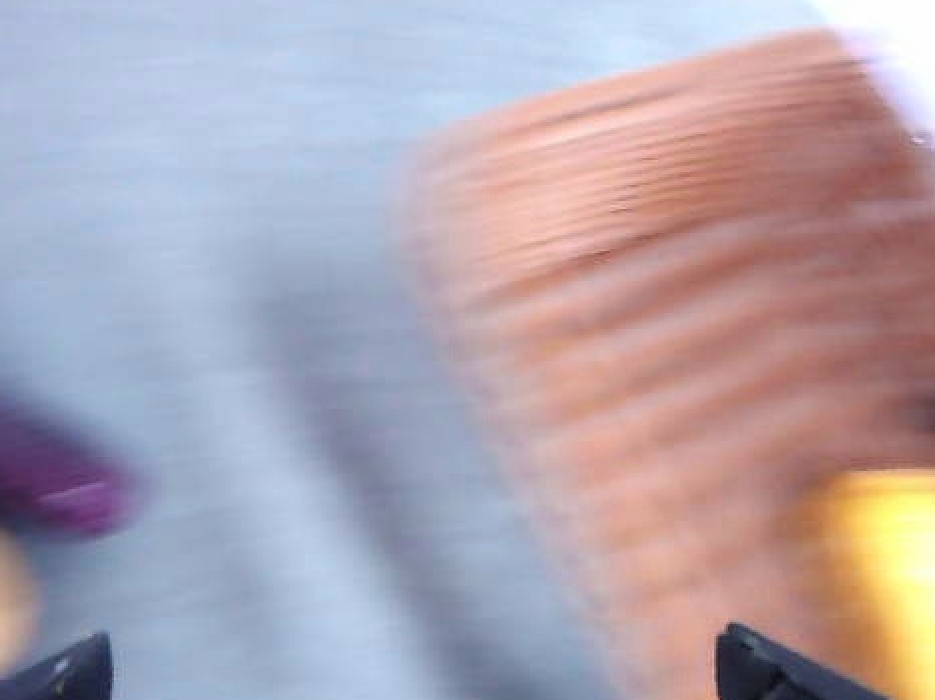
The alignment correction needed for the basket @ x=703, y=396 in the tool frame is 12 centimetres right and 3 centimetres down.
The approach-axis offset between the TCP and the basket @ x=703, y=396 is 26 centimetres.
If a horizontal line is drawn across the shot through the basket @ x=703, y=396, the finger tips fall below it.
